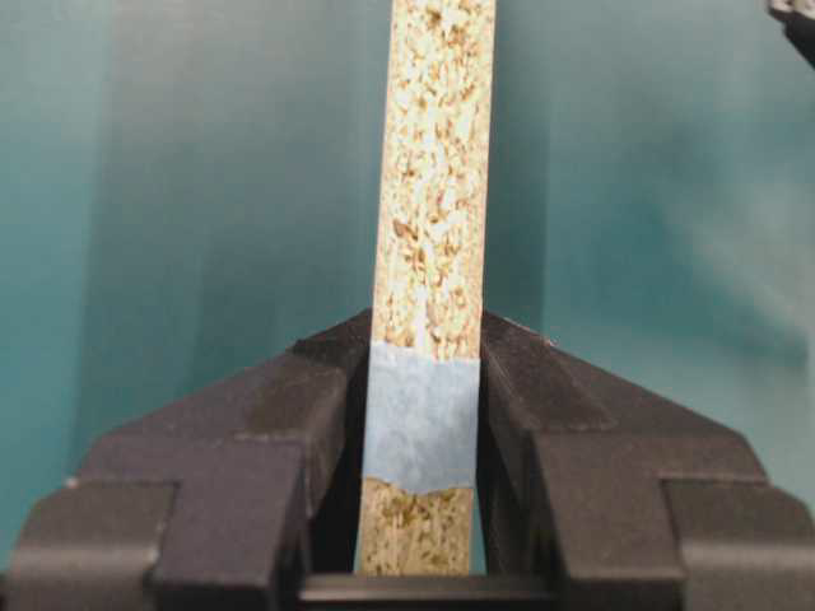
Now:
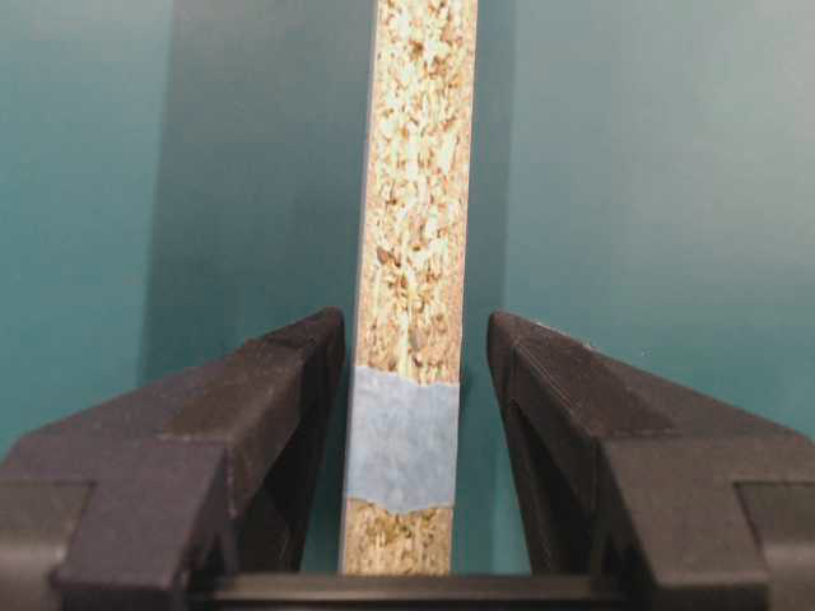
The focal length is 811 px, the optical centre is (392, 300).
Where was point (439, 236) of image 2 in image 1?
moved
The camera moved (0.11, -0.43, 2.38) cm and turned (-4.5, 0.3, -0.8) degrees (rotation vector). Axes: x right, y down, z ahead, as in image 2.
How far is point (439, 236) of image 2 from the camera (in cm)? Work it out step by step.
Match in image 1: it moved, so can't triangulate
Depth ≈ 8.9 cm
